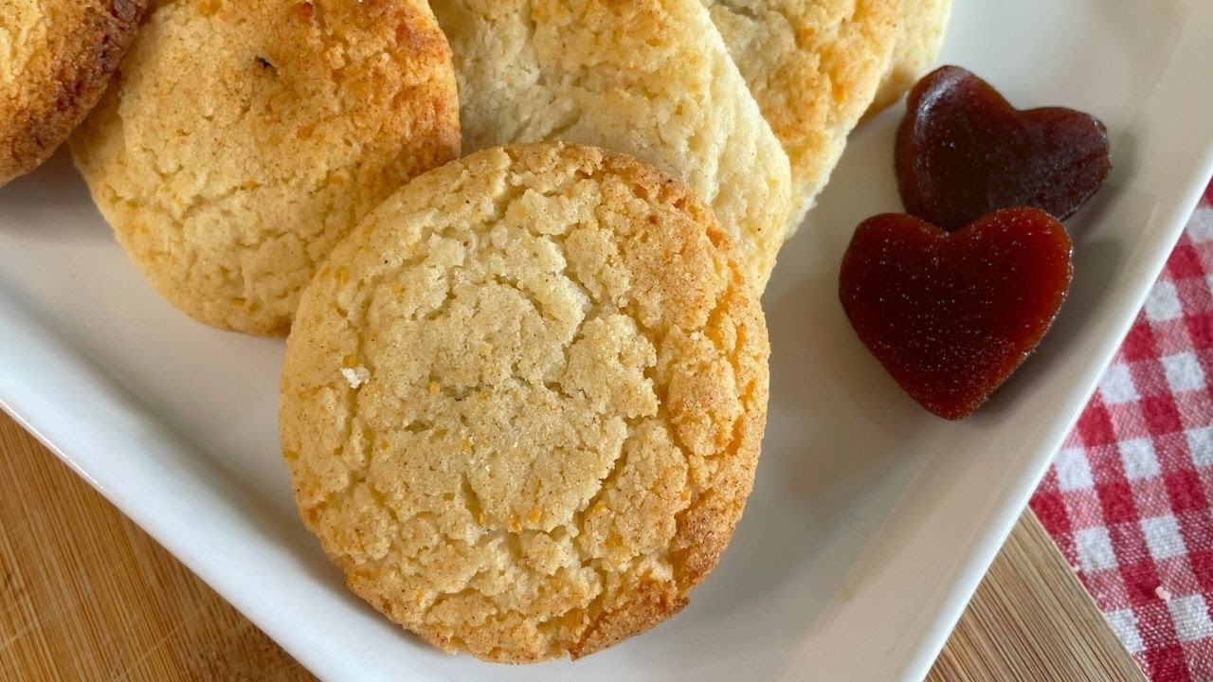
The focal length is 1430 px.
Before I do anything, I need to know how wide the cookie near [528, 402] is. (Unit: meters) 0.064
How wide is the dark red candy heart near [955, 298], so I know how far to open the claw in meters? 0.032
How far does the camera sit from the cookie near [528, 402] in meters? 0.175
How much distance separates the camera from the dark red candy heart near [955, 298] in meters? 0.201
